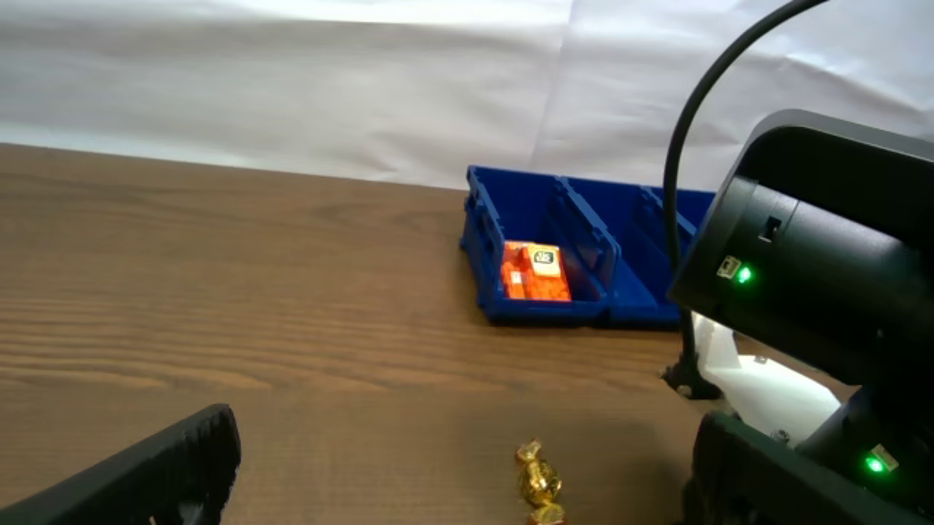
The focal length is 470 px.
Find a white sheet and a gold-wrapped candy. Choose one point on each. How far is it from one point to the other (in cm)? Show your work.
White sheet: pixel (292, 73), depth ≈ 51.8 cm
Gold-wrapped candy: pixel (540, 481), depth ≈ 26.9 cm
Difference across the image ≈ 40.4 cm
Depth difference = 51.8 - 26.9 = 24.9 cm
Total distance = sqrt(difference across the image^2 + depth difference^2) = sqrt(40.4^2 + 24.9^2) = 47.5 cm
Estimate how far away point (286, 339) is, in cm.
34.2
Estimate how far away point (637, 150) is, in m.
0.62
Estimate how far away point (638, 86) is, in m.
0.58
